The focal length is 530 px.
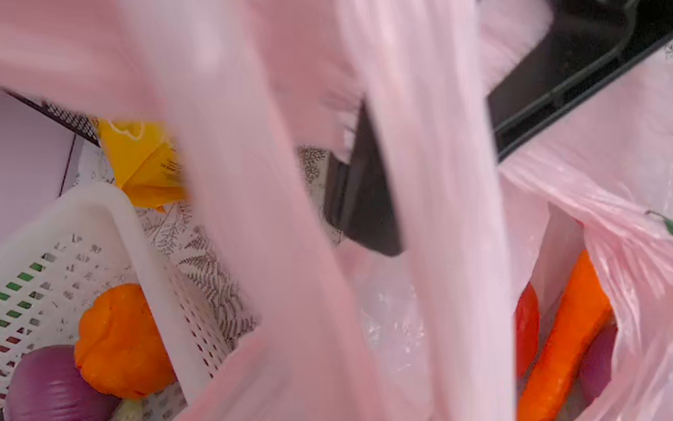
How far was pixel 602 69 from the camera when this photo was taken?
10.4 cm

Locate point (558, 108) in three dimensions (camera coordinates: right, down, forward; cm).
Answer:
(4.6, -2.0, 10.6)

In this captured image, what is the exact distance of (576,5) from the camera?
102 mm

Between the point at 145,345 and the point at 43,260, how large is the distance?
0.083 meters

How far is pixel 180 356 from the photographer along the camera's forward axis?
12.10 inches

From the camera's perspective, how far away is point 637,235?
146mm

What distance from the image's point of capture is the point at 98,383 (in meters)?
0.384

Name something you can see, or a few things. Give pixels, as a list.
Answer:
- red tomato (525, 319)
- orange carrot (565, 352)

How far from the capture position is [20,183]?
0.569m

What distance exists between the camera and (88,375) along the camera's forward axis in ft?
1.263

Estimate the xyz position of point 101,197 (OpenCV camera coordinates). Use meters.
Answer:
(-0.137, -0.003, 0.375)

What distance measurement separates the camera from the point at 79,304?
1.424ft
